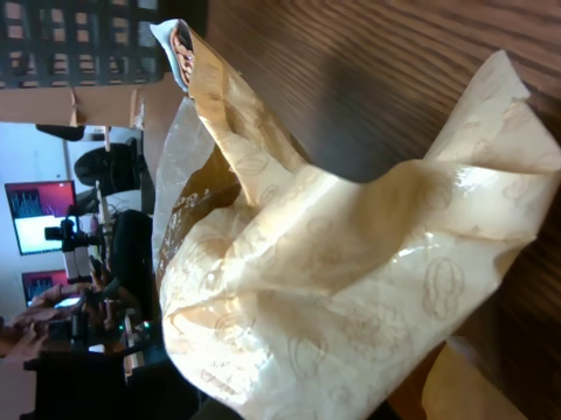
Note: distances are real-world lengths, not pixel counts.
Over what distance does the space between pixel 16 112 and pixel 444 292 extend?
33.31 inches

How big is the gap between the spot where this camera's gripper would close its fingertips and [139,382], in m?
0.289

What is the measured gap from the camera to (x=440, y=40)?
0.129 meters

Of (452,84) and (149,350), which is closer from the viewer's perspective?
(452,84)

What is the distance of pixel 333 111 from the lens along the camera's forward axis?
7.43 inches

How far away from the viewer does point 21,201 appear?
3.036 m

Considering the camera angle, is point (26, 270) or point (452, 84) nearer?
point (452, 84)

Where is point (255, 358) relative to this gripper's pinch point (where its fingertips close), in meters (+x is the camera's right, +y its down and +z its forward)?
(-0.011, -0.009, -0.031)

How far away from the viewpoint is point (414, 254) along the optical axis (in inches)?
2.55

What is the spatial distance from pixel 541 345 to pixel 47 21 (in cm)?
37.0

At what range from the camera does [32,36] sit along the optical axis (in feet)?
0.997

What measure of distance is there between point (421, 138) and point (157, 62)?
304 mm

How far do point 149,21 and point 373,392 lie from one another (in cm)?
35.9

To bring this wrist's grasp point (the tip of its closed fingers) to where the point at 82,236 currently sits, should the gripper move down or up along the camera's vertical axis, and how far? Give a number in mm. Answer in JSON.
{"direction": "down", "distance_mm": 140}

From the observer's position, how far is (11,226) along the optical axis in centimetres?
335.7

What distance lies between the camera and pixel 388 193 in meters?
0.064

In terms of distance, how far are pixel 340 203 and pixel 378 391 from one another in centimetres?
3.2

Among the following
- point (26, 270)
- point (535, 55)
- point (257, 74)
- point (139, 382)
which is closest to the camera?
point (535, 55)

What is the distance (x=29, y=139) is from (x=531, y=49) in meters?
4.310

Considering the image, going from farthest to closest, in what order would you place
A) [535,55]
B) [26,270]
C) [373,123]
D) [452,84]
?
[26,270], [373,123], [452,84], [535,55]

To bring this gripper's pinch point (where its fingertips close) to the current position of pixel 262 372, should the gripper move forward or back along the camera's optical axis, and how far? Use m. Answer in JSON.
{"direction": "back", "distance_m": 0.027}

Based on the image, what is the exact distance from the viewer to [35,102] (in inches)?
28.39

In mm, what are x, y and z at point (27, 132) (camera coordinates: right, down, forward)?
(-2324, -719, 3661)

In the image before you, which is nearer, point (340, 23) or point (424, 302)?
point (424, 302)

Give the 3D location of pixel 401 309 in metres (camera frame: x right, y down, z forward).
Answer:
(0.021, 0.017, 0.063)

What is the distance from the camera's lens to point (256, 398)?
0.063 meters

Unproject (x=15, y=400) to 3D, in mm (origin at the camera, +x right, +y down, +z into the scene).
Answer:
(-180, 131, 273)
